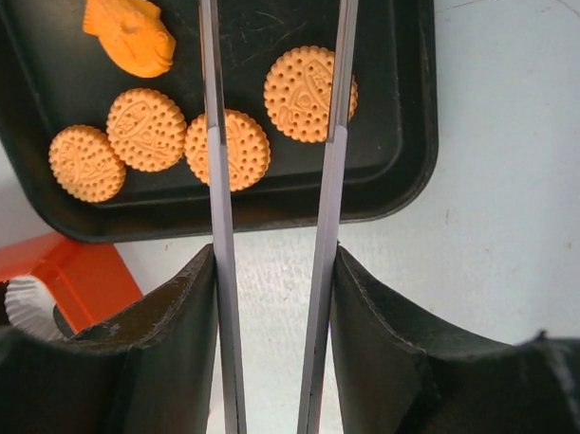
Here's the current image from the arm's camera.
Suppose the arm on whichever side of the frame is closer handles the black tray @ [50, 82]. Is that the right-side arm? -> no
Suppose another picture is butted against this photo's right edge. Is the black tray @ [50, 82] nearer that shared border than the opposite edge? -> no
